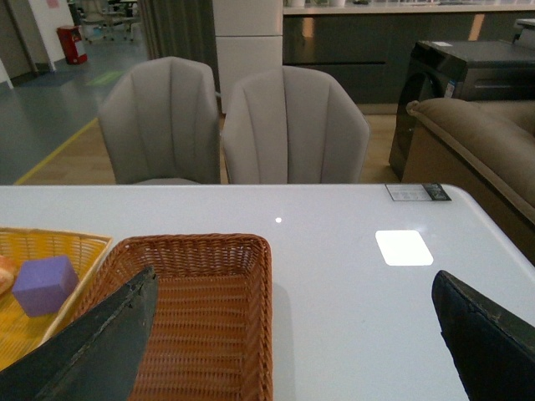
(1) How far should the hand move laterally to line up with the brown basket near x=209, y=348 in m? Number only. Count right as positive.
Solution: -0.085
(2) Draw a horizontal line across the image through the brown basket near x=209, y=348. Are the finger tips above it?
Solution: yes
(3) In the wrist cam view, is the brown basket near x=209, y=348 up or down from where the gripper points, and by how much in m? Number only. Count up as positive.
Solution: -0.310
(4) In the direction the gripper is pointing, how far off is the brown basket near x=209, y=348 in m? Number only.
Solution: 0.204
